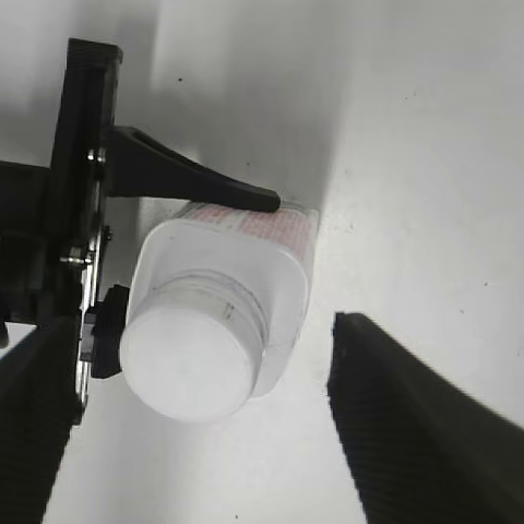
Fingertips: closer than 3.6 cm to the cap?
yes

